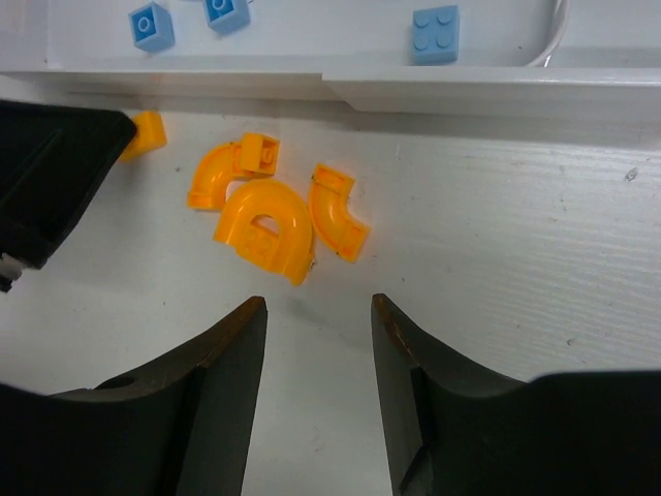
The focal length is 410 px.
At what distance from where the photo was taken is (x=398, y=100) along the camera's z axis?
148mm

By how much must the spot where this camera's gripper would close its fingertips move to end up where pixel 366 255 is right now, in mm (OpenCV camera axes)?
(20, -17, 29)

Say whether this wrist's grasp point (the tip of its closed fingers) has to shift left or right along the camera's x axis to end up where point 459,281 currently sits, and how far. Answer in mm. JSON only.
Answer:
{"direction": "right", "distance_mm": 57}

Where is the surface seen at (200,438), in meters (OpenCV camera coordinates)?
(-0.024, 0.035, 0.075)

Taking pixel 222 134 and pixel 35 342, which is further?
pixel 35 342

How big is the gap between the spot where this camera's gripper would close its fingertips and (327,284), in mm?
37

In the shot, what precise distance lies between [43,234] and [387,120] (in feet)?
0.483

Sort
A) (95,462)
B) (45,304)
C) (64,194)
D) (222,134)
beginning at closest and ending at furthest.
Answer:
(95,462)
(64,194)
(222,134)
(45,304)

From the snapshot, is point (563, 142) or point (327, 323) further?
point (327, 323)

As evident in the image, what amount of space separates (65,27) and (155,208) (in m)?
0.115

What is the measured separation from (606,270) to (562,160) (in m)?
0.043

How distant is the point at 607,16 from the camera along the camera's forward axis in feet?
0.451

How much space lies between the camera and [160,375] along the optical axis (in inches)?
3.07

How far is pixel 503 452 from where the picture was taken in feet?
0.138

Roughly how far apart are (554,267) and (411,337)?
0.085 m

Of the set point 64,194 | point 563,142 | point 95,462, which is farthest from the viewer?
point 64,194

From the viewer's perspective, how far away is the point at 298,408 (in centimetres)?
19.8

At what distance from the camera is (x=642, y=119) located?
0.450 ft

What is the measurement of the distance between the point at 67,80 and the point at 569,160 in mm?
226

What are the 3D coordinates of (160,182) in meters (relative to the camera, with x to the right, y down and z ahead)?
(-0.090, -0.036, 0.214)

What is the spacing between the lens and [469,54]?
0.152m

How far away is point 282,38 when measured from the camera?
178mm

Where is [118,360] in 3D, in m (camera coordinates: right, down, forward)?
(-0.126, 0.064, 0.237)

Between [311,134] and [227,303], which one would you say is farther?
[227,303]

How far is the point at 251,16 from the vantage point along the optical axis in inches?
7.18

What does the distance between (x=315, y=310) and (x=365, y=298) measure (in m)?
0.025

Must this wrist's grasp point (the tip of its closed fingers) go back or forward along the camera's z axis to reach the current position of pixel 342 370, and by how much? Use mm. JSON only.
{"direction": "forward", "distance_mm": 39}
